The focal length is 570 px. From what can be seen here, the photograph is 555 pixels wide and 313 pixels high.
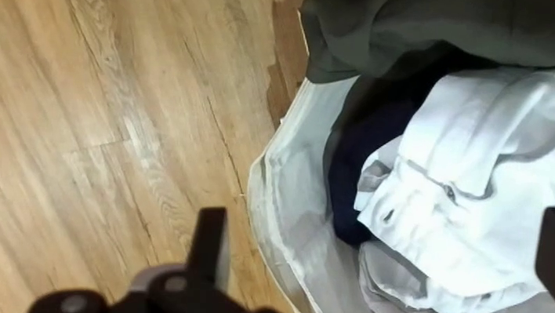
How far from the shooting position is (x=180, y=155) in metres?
1.241

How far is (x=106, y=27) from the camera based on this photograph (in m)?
1.131

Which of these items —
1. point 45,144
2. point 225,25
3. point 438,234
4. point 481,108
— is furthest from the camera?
point 45,144

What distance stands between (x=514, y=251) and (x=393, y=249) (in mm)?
98

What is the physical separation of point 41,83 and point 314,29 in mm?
998

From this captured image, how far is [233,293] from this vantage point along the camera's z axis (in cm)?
139.8

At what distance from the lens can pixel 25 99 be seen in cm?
122.0

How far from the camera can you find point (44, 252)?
140.0cm

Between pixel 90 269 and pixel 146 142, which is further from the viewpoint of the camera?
pixel 90 269

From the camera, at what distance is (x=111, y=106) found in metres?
1.205

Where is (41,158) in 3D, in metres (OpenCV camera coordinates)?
(-0.525, 0.006, 1.280)

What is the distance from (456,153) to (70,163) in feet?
3.586

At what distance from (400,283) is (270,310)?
13.75 inches

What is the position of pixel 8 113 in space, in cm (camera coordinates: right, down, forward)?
(-57.8, -9.2, 124.0)

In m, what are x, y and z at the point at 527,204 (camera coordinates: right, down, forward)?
(0.151, 0.029, 0.345)

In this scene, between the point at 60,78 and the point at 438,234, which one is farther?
the point at 60,78

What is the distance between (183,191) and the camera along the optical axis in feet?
4.199

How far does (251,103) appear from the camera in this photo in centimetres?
117.1

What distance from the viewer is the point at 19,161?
129.1 cm

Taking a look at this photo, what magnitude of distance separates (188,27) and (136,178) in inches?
14.41

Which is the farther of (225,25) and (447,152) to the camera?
(225,25)

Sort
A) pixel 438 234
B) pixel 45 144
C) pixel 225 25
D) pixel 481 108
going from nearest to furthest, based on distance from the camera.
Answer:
pixel 481 108 < pixel 438 234 < pixel 225 25 < pixel 45 144

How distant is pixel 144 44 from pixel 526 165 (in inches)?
36.72
